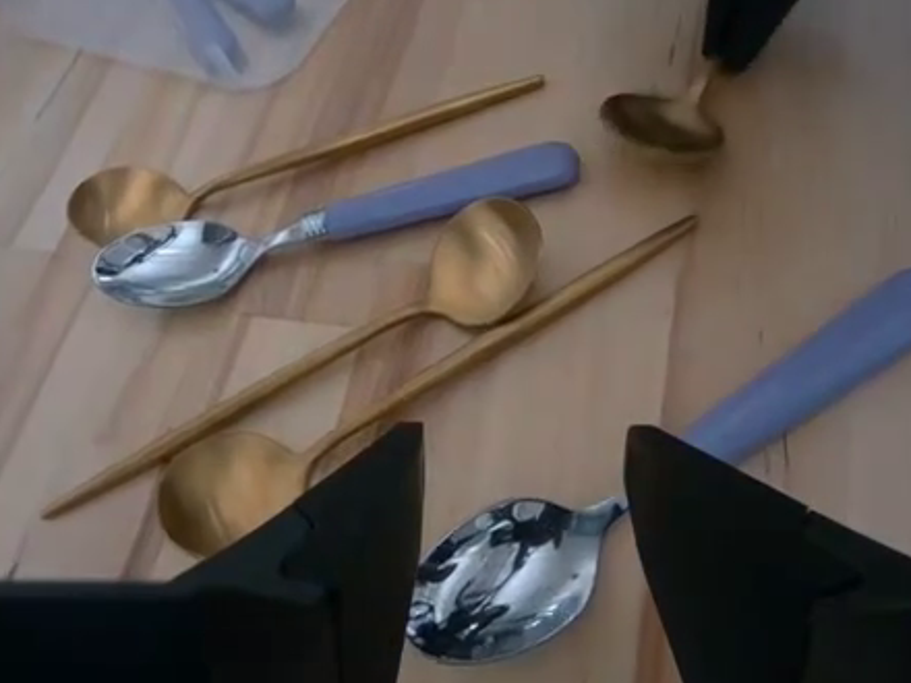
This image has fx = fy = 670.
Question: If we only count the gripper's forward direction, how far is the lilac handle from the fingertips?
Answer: Approximately 6.9 cm

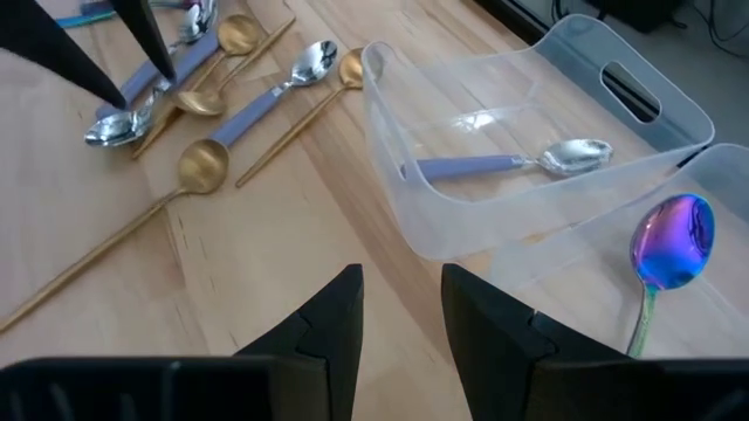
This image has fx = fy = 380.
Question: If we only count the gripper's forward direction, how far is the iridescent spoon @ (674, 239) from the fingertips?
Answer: Approximately 11.4 cm

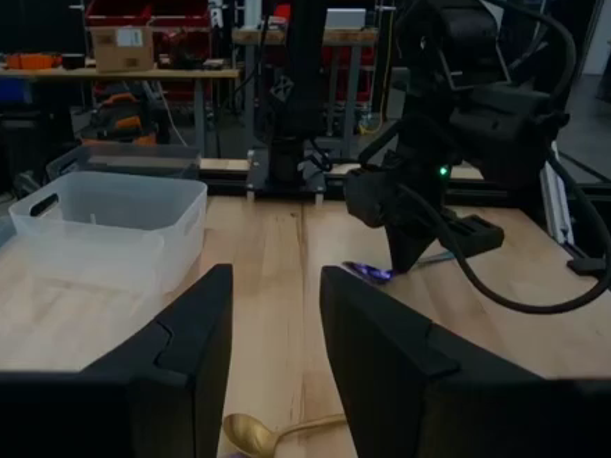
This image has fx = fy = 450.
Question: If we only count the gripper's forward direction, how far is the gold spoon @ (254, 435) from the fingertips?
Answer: Approximately 14.1 cm

